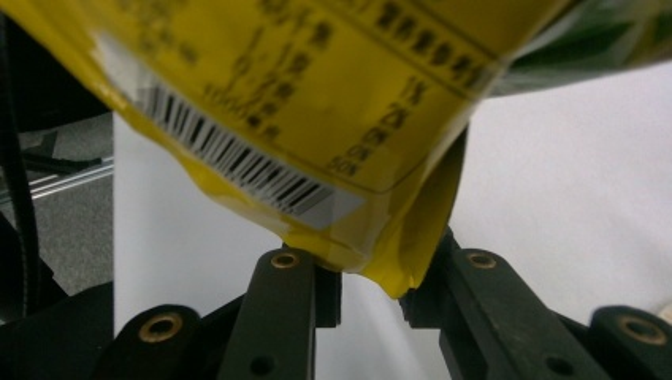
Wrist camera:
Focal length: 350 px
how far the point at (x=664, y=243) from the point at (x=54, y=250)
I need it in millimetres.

1260 millimetres

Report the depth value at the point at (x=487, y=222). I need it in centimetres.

I'd estimate 15.0 centimetres.

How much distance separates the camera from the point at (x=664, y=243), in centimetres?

Around 13.8 centimetres.

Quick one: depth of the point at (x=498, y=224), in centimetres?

14.9 centimetres from the camera.

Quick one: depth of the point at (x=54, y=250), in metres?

The point at (x=54, y=250) sits about 0.972 metres away.

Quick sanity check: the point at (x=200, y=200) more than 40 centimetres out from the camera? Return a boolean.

False

